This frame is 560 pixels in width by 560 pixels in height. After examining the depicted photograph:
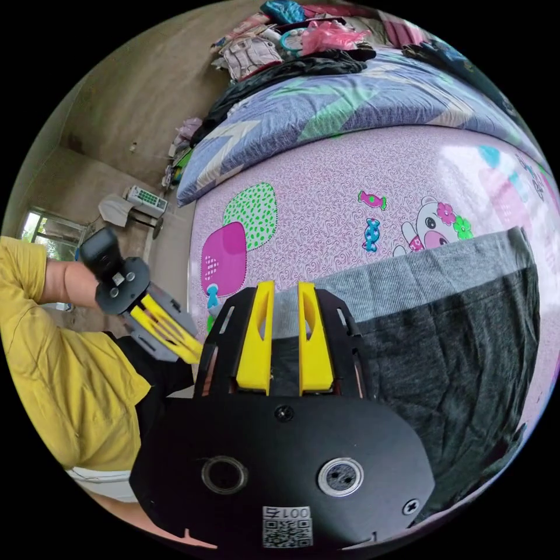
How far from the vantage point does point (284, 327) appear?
174 millimetres

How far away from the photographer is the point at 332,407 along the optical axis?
4.5cm

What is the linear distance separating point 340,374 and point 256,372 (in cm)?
3.5

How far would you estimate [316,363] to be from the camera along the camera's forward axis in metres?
0.07

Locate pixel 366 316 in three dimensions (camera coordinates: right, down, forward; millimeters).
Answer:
(82, 30, 146)

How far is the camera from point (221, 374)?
0.06 m

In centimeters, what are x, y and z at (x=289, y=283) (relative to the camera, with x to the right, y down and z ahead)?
(0.8, -0.3, 19.8)

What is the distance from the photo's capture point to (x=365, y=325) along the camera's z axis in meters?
0.14

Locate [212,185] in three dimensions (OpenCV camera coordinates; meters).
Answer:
(-0.159, -0.226, 0.311)

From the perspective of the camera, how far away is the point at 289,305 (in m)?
0.18

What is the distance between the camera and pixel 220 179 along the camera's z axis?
0.30m

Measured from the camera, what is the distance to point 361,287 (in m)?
0.16

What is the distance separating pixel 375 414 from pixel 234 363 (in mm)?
60

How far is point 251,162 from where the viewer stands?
0.919 feet

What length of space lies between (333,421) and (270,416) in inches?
0.82

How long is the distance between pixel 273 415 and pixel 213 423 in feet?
0.07
